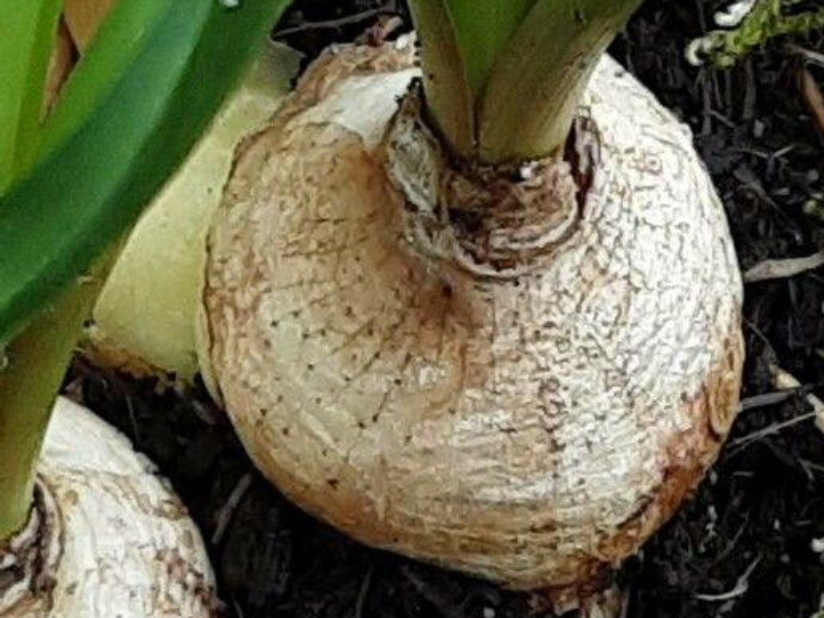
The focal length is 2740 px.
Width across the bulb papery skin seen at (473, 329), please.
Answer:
0.048 m.
